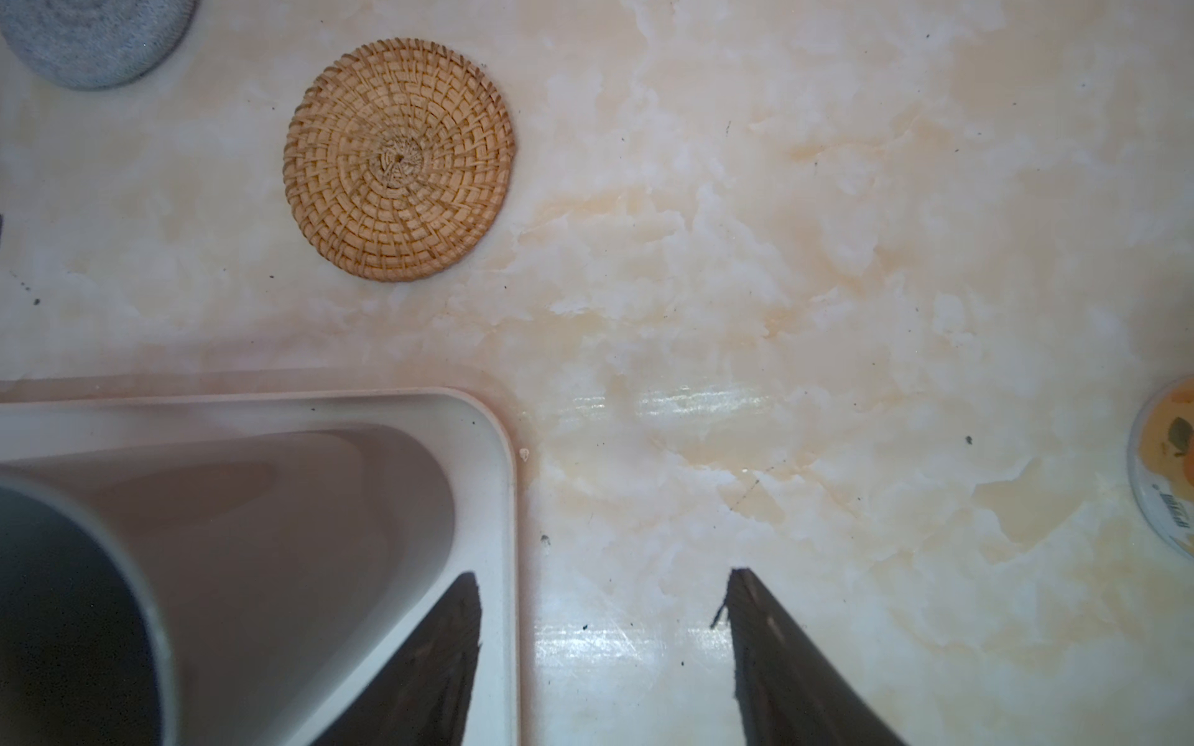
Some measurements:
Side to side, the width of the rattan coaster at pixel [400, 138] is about 10.8 cm.
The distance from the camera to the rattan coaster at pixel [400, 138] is 19.3 cm.
